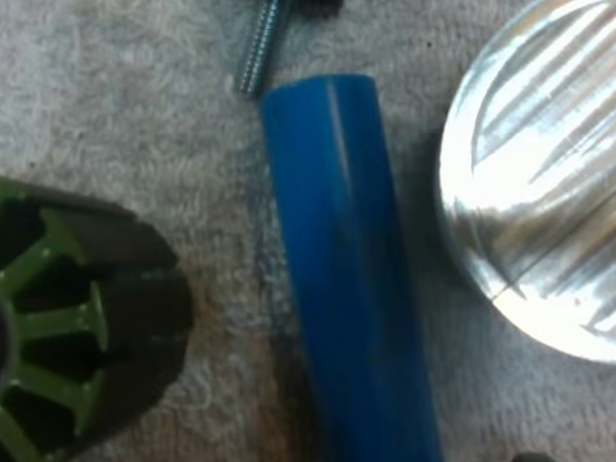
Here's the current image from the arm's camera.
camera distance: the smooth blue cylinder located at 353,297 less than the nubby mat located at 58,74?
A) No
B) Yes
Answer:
B)
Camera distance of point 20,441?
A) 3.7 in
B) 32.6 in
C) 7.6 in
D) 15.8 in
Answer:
A)
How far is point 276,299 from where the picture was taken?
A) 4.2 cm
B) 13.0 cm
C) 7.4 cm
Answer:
B)
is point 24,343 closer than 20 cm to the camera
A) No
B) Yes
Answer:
B)
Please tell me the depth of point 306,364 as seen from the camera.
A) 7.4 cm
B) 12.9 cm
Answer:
B)
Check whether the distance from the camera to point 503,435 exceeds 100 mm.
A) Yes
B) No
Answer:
A)
